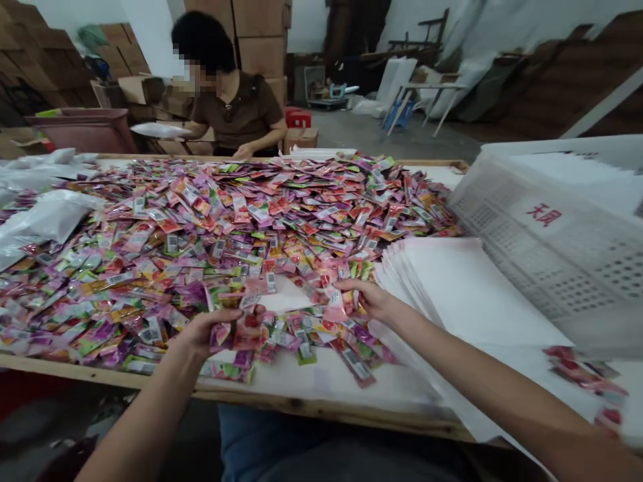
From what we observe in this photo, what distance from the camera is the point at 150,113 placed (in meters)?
2.06

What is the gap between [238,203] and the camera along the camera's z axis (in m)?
0.46

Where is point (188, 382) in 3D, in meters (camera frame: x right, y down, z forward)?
(-0.162, 0.230, 0.227)

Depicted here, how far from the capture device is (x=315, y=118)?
4.77 m

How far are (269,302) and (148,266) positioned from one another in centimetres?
28.8

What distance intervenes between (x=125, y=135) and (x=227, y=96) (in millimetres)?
1159

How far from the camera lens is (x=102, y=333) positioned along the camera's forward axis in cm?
30.2

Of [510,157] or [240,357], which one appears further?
[510,157]

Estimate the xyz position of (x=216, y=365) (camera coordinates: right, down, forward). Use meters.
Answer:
(-0.193, 0.303, 0.351)

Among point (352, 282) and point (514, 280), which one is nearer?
point (352, 282)

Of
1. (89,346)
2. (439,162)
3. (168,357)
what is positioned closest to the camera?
(168,357)

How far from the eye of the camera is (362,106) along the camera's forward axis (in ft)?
14.98

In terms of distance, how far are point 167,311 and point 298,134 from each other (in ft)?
9.41

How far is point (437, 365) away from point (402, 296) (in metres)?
0.20

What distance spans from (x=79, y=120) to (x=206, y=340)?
2141mm

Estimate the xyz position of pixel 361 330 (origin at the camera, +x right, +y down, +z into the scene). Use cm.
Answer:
(7.1, 23.6, 44.3)

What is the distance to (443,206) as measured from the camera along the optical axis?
0.68 metres

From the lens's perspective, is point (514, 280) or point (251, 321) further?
point (514, 280)

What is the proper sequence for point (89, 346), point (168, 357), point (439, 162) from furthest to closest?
point (439, 162) > point (89, 346) > point (168, 357)

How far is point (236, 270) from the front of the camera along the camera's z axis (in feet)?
1.56

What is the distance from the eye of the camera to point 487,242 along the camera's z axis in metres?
0.59

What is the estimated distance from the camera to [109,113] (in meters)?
1.16

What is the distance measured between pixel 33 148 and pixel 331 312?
2336 millimetres
